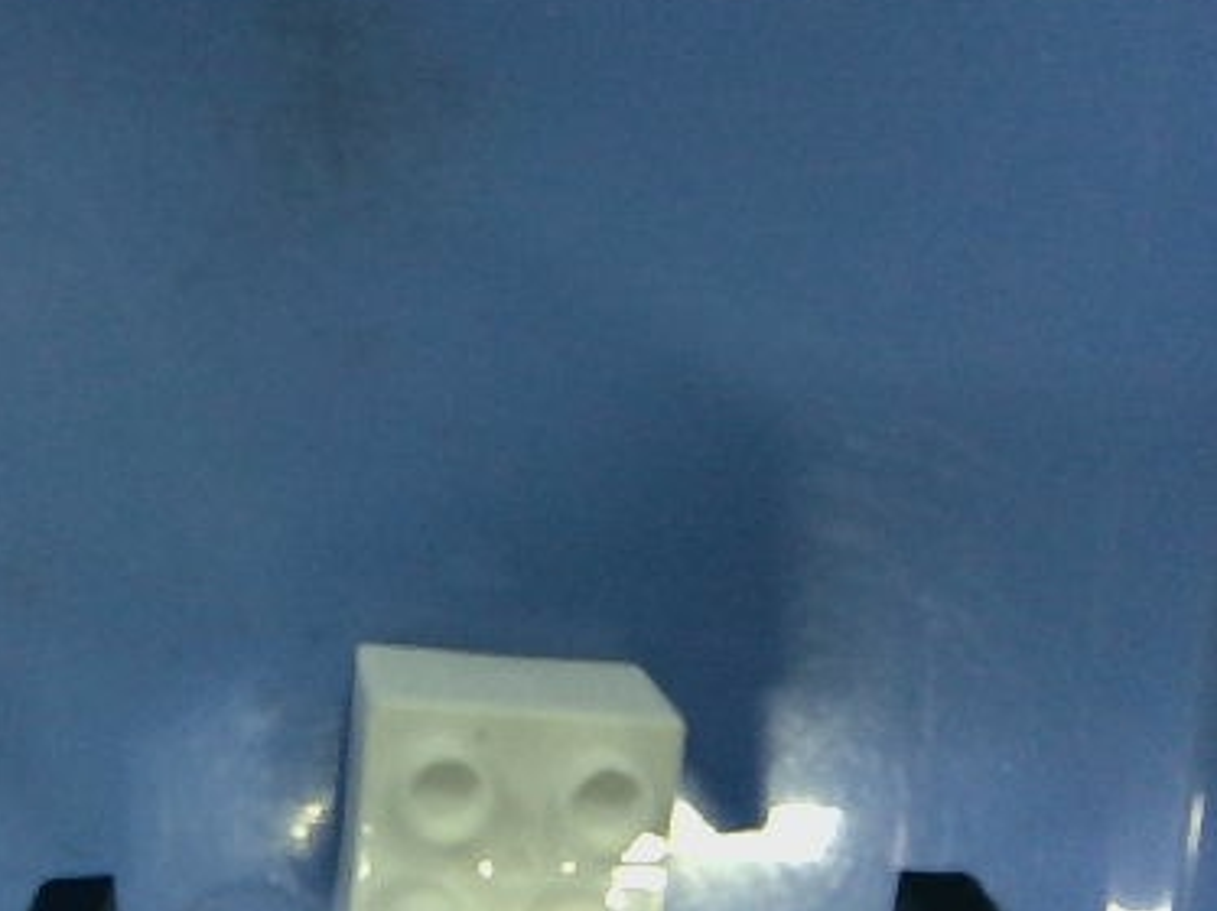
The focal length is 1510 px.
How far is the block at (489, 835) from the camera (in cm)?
15.9
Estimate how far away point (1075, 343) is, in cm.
17.5
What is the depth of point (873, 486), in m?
0.175
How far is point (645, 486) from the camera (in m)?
0.173
